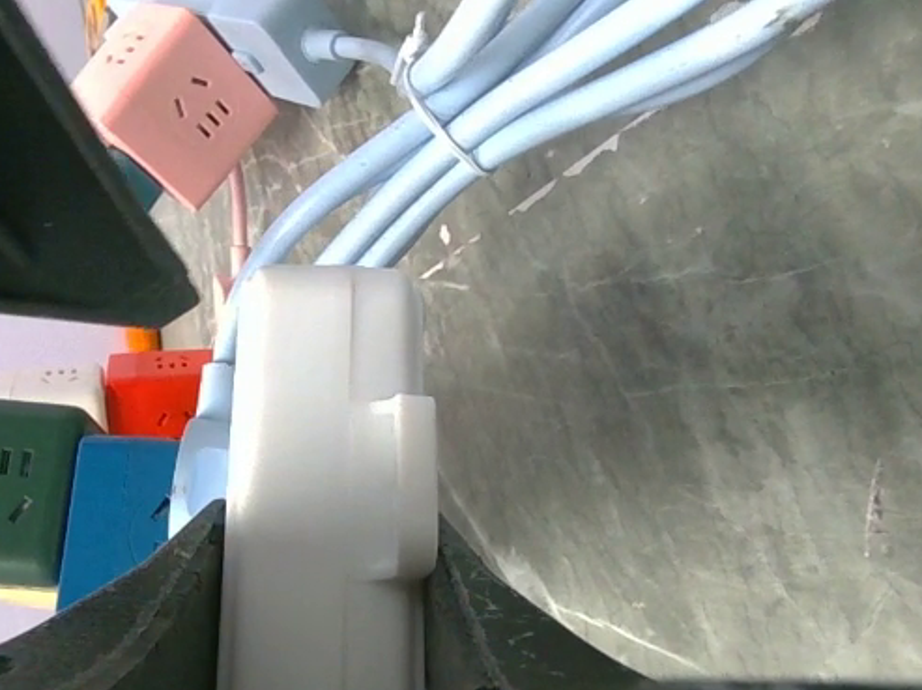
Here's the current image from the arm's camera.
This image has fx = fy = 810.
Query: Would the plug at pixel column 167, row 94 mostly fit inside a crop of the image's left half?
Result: yes
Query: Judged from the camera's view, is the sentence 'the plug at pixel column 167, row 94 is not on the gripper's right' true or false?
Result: true
